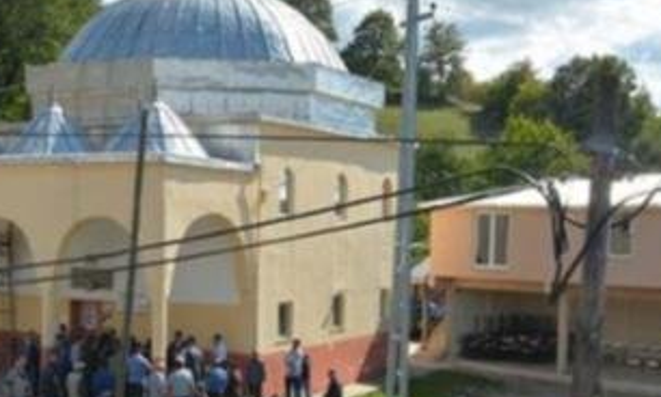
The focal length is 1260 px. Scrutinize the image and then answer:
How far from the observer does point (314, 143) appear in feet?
101

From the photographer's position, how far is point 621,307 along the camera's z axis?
38.5 meters

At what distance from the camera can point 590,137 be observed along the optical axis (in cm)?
1052

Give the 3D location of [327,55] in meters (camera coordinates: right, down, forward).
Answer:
(-0.10, -4.04, 35.67)

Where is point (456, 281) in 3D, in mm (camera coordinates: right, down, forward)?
(3739, 2464, 37195)

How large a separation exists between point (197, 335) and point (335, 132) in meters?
6.38

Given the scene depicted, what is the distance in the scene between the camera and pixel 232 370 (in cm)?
2608

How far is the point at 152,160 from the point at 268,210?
4.43 m

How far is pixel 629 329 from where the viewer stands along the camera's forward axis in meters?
38.5

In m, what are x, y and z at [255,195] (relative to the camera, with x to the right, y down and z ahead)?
(-1.70, -0.07, 28.72)

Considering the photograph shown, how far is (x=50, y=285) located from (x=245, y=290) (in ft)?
14.4

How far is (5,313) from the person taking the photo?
3228 centimetres

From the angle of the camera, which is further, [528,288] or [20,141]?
[528,288]

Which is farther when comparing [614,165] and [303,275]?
[303,275]

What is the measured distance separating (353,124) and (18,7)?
111 feet

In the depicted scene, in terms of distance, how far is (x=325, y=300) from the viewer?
3152 centimetres

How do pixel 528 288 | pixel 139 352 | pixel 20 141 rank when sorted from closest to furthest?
pixel 139 352, pixel 20 141, pixel 528 288

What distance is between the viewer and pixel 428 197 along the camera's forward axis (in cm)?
6057

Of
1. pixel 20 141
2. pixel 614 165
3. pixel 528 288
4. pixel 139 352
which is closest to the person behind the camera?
pixel 614 165

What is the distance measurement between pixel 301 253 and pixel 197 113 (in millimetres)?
4322

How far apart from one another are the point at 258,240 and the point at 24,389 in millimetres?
6638

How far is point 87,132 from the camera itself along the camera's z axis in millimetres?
31383

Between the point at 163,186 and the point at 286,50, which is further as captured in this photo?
the point at 286,50
